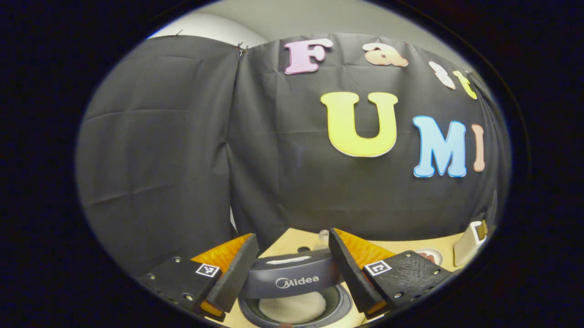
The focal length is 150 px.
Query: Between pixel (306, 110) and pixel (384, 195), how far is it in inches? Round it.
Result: around 22 inches
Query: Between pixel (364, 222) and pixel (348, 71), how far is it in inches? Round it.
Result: around 34 inches
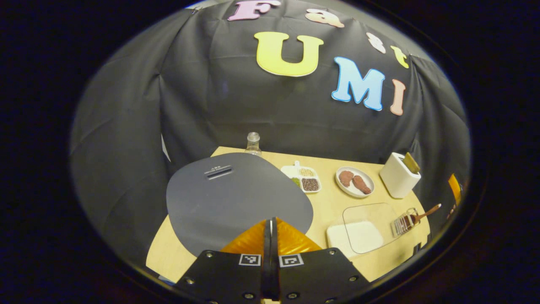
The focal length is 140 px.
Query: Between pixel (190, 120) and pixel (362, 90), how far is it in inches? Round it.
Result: around 42 inches
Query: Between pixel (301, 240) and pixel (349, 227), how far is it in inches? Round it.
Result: around 16 inches
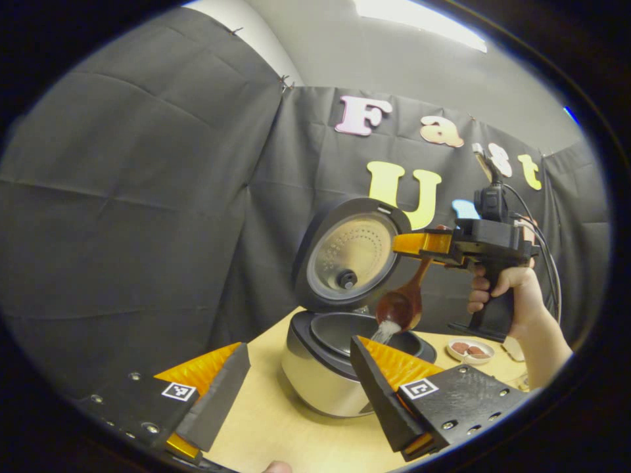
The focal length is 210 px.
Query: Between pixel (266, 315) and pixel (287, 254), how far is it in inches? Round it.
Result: around 13 inches
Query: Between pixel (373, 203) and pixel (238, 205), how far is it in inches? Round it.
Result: around 26 inches
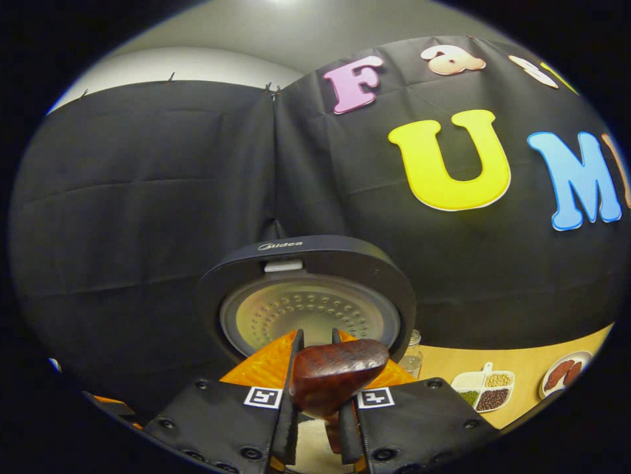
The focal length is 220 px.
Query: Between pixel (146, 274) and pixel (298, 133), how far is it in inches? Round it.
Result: around 35 inches
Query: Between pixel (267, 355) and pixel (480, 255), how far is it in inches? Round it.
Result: around 21 inches
